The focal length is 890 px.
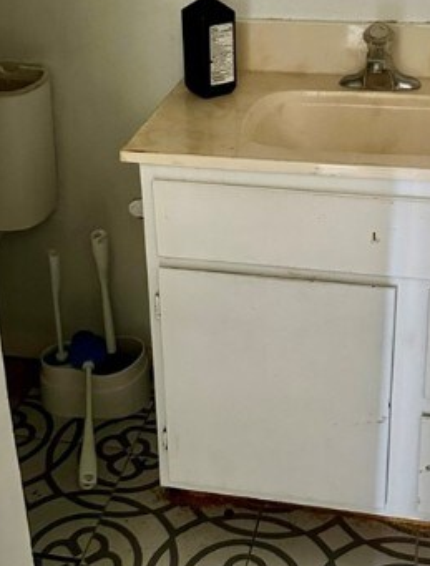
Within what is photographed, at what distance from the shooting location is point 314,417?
1634 mm

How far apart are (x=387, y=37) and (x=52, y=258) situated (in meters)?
0.89

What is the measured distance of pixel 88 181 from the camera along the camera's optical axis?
2008mm

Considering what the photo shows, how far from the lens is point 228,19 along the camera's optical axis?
5.26 ft

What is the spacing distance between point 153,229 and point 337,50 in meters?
0.54

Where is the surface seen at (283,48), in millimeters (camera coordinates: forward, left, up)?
(1743, -137, 471)

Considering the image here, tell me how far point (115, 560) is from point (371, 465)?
519 millimetres

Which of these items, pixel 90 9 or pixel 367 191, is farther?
pixel 90 9

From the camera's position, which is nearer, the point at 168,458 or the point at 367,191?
the point at 367,191

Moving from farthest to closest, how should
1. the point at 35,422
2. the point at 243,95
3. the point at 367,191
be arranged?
the point at 35,422
the point at 243,95
the point at 367,191

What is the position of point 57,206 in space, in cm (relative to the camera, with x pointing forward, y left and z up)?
(206, 36, 18)

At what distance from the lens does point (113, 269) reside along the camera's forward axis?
6.90 ft

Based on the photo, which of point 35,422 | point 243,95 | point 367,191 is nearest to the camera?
point 367,191

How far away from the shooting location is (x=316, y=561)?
1.75 metres

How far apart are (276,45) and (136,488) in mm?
960

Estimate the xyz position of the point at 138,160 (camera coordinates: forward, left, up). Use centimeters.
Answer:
(145, 13, 20)

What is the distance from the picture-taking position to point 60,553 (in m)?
1.80

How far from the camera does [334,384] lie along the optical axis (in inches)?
62.6

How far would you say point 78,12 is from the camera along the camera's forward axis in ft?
5.98

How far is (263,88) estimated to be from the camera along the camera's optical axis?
1.69 m

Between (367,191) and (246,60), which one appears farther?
(246,60)

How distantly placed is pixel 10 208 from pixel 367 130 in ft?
2.55

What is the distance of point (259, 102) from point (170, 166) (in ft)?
0.95
